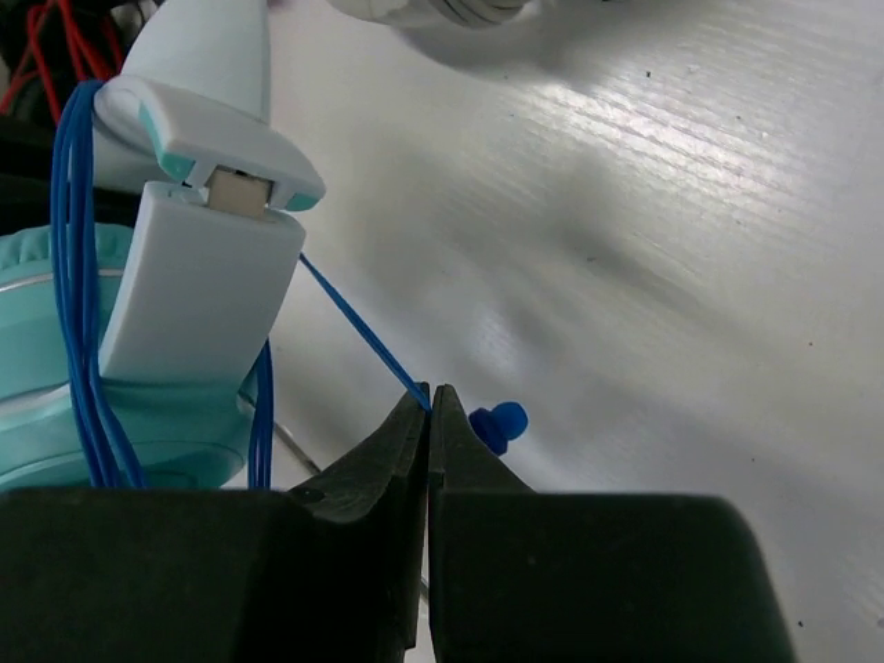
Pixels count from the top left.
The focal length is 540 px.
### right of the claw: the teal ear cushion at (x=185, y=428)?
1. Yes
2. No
2.

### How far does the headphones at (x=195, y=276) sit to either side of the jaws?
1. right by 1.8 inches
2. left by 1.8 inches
2.

